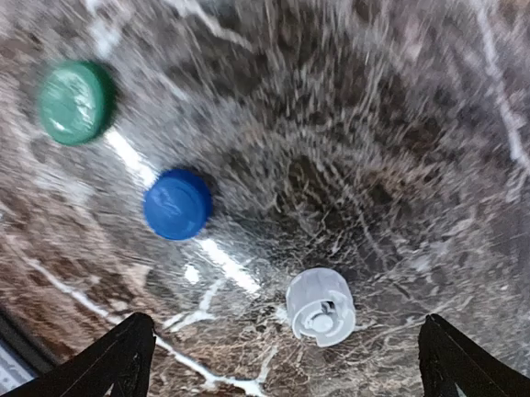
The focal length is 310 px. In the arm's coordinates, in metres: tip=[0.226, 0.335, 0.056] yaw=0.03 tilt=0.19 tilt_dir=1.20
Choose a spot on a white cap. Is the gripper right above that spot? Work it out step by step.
White cap: pixel (319, 300)
Going straight down, the gripper lands at: (278, 261)
Error right in the picture ≈ 0.016 m
Error up in the picture ≈ -0.009 m
Picture right, in the arm's axes = (cos(yaw), sin(yaw)) = (cos(0.03), sin(0.03)) = (1.000, 0.030)
Picture up, in the arm's axes = (-sin(yaw), cos(yaw)) = (-0.030, 1.000)
Move = error right × picture right + error up × picture up = 0.016 × (1.000, 0.030) + (-0.009) × (-0.030, 1.000) = (0.016, -0.009) m
New position = tip + move = (0.226, 0.335) + (0.016, -0.009) = (0.242, 0.326) m
Distance to move = √(0.016² + (-0.009)²) = 0.018 m
Lined up (within 0.02 m)? 0.018 < 0.02, so yes
